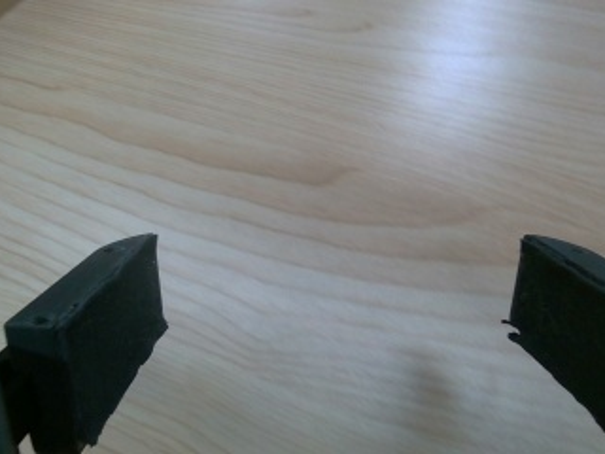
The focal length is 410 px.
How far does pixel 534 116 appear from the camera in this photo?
0.588 ft

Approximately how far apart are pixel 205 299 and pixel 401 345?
6.4 centimetres

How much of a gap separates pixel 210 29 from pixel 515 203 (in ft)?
0.547

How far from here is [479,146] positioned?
0.170 meters

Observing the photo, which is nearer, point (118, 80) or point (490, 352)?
point (490, 352)

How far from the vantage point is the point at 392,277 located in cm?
13.9

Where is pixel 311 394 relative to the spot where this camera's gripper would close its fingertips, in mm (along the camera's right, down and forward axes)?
(-6, 42, 7)

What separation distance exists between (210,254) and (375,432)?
0.076m

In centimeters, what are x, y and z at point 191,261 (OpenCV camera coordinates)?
(-3.8, 1.2, 14.1)

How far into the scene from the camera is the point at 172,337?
0.128m

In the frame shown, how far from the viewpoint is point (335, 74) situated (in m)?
0.192

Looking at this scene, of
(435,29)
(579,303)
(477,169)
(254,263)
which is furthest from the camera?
(435,29)

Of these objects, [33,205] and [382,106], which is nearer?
[33,205]

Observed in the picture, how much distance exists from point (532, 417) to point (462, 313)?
0.034m

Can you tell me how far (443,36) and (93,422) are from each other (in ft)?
0.717

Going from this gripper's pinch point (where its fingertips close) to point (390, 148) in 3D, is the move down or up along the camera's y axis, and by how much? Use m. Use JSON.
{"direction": "up", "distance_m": 0.039}

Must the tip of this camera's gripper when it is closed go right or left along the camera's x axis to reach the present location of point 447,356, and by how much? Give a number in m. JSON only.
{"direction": "right", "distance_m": 0.036}

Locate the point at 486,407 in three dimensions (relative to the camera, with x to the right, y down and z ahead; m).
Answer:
(0.053, 0.052, 0.118)

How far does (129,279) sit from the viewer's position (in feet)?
0.253

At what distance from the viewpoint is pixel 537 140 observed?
17.1 centimetres

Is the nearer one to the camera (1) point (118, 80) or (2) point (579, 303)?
(2) point (579, 303)

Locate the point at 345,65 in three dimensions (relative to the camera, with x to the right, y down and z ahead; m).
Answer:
(0.020, -0.077, 0.196)

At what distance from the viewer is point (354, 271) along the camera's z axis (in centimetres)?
14.0

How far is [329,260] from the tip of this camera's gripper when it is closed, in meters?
0.030

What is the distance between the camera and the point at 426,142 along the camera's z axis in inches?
6.72

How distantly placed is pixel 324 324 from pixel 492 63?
0.507 feet

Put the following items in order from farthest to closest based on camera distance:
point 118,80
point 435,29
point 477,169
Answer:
point 435,29 → point 118,80 → point 477,169
